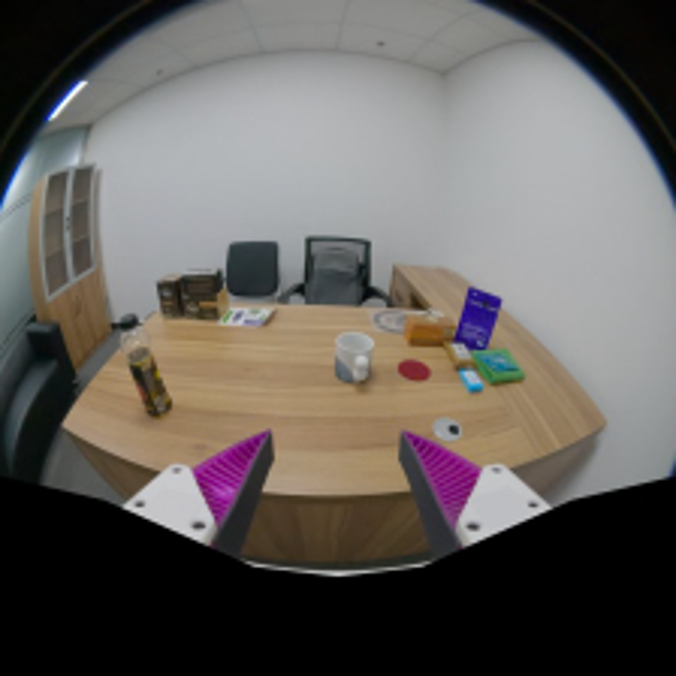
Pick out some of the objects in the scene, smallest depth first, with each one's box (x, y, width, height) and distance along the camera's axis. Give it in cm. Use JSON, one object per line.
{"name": "plastic drink bottle", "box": [121, 314, 51, 102], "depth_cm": 38.6}
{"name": "white and gray mug", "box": [335, 332, 39, 51], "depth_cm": 59.1}
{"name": "blue small box", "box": [459, 368, 24, 24], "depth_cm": 61.9}
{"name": "green package", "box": [471, 350, 54, 33], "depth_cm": 66.4}
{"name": "red round coaster", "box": [398, 359, 34, 21], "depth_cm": 69.2}
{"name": "purple pouch", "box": [456, 287, 45, 63], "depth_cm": 75.2}
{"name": "orange-brown box", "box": [404, 314, 52, 33], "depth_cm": 77.6}
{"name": "black box", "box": [181, 269, 42, 51], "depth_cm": 78.9}
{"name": "black box", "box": [157, 275, 27, 42], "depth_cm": 80.4}
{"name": "white booklet", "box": [217, 308, 58, 18], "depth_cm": 89.5}
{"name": "black office chair", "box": [278, 235, 114, 73], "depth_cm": 153.7}
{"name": "black office chair", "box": [226, 241, 55, 61], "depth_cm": 174.0}

